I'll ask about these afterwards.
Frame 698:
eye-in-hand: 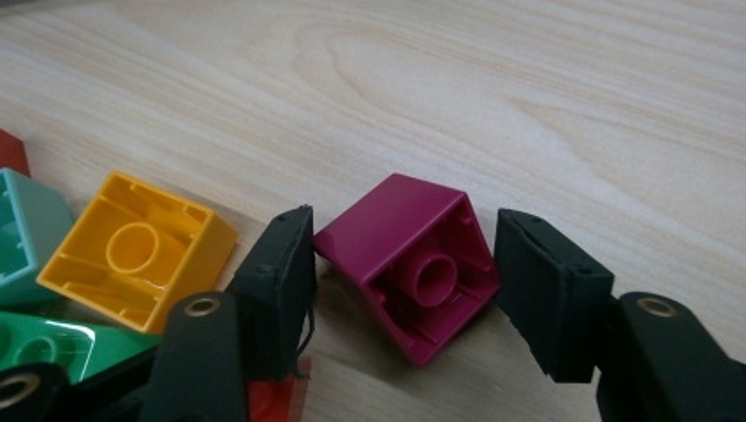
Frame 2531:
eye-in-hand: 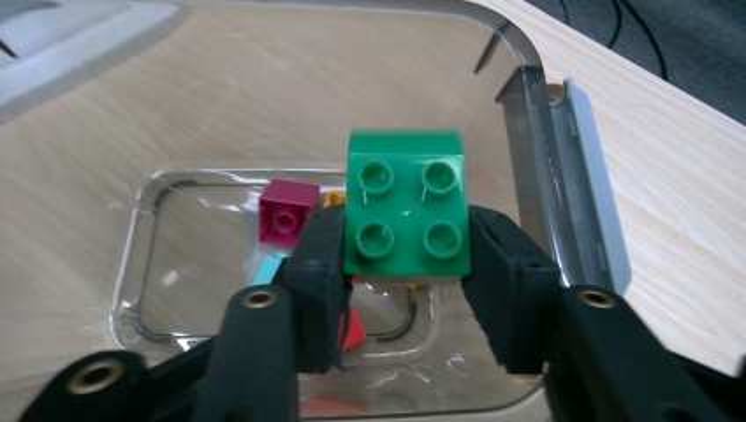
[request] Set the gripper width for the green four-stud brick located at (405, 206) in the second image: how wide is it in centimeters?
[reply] I'd put it at 3.0 cm.
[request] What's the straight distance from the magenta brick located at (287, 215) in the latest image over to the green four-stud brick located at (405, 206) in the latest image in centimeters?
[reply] I get 15.1 cm.
